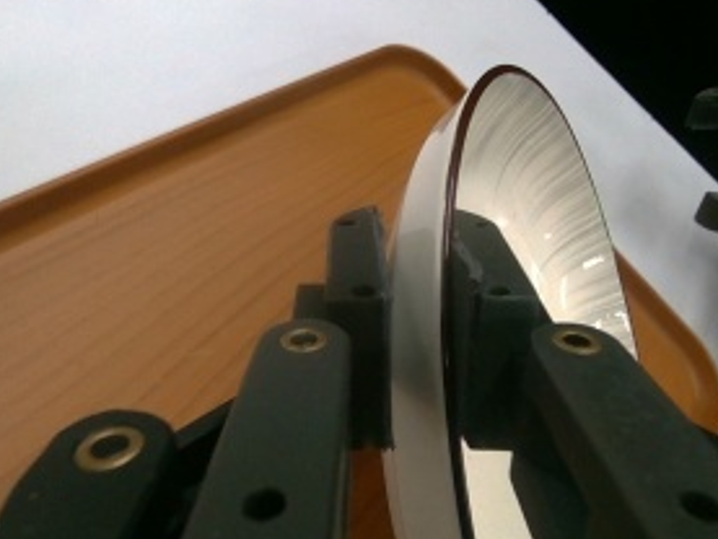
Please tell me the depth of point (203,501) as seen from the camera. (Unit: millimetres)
That's 51 mm.
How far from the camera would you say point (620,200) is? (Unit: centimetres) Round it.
I'd estimate 37 cm.
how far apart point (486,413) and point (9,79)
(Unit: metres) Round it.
Around 0.21 m, point to point.
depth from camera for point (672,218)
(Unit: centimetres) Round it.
The depth is 40 cm.
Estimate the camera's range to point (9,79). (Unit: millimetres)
Depth: 207 mm.
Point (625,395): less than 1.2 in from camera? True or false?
false
